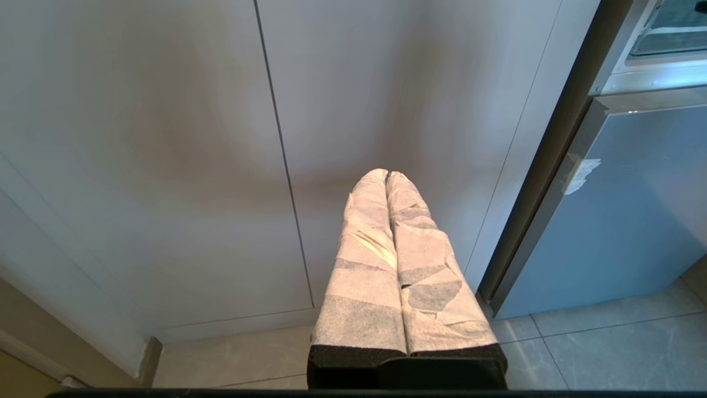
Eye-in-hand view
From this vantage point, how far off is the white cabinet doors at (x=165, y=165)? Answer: 595 millimetres.
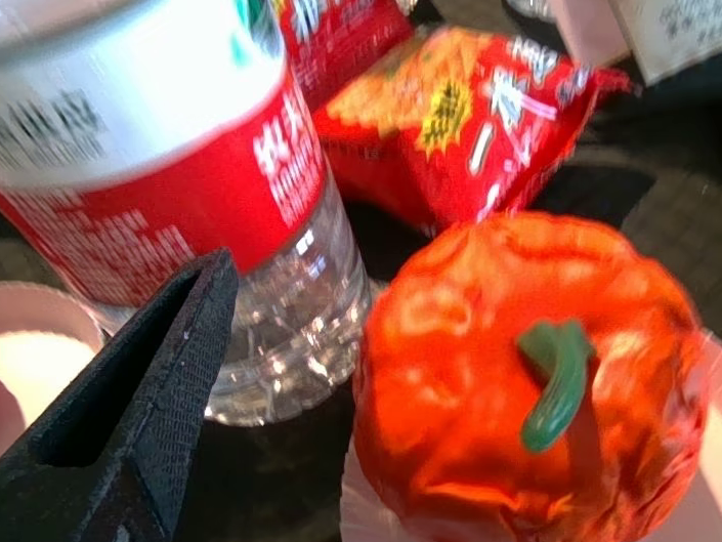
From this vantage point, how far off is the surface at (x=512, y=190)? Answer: 207 millimetres.
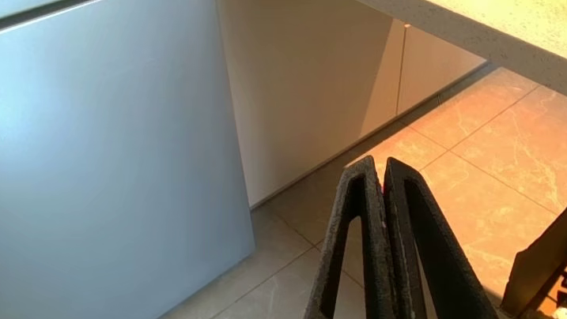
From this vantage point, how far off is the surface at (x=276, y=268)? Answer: 1287 millimetres.
